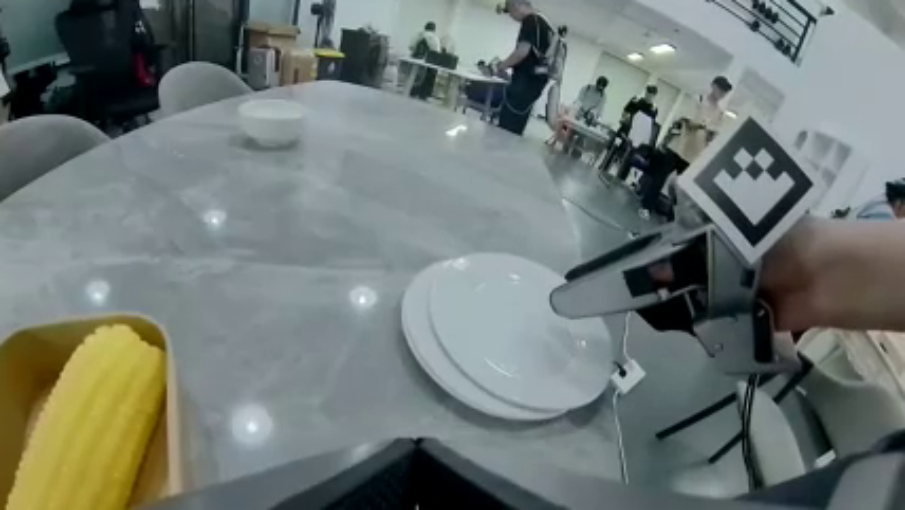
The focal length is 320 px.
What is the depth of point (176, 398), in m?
0.117
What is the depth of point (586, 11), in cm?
354.8
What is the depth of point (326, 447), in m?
0.160
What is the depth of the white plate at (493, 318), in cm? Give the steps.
True size ≈ 15.7 cm
Edges: (450, 260), (586, 403)
Apparent size = sqrt((586 - 450)^2 + (403 - 260)^2) = 197 px
Depth = focal length * true size / apparent size = 320 * 15.7 / 197 = 25.5 cm
